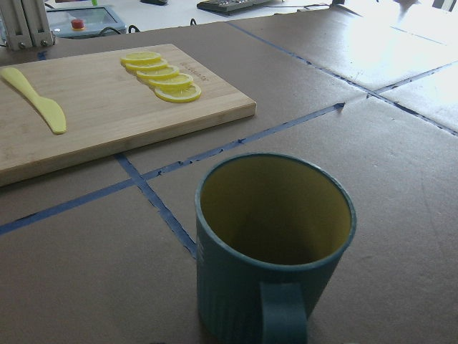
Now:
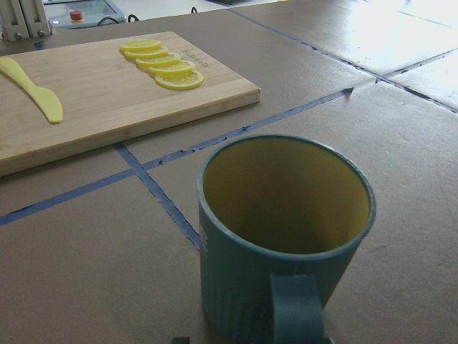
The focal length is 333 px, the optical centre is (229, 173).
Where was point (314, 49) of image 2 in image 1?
[309, 63]
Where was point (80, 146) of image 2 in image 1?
[82, 156]
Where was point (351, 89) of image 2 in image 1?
[342, 104]
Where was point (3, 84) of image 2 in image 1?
[8, 94]
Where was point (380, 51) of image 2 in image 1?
[372, 67]
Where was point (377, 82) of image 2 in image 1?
[368, 97]
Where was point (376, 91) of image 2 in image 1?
[366, 106]
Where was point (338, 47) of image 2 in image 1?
[331, 62]
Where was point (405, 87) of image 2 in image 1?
[395, 103]
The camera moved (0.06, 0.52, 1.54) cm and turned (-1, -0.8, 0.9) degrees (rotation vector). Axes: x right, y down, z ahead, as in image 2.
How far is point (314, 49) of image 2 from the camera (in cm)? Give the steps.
In image 1: (309, 63)
Lens distortion: small
Without the rotation = (309, 63) rotated by (1, 0.8, -0.9) degrees = (313, 55)
Disparity in y = 55 - 49 = 6 px, too small to triangulate
Depth by eye ≈ 58.3 cm
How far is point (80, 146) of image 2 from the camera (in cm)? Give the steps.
In image 1: (82, 156)
Lens distortion: small
Without the rotation = (82, 156) rotated by (1, 0.8, -0.9) degrees = (87, 153)
Disparity in x = 87 - 80 = 7 px, too small to triangulate
Depth by eye ≈ 30.9 cm
